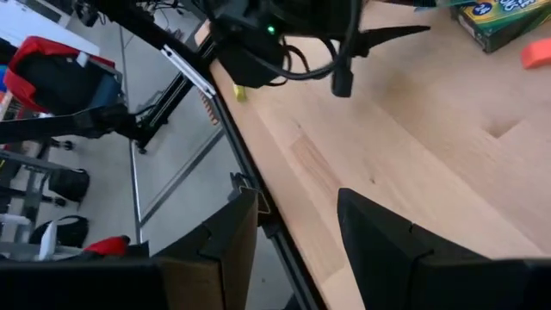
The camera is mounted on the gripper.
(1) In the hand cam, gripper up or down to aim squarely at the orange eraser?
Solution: up
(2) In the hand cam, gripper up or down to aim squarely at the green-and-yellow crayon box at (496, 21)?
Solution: up
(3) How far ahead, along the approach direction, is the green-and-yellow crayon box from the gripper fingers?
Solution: 0.197 m
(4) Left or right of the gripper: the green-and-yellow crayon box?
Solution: right
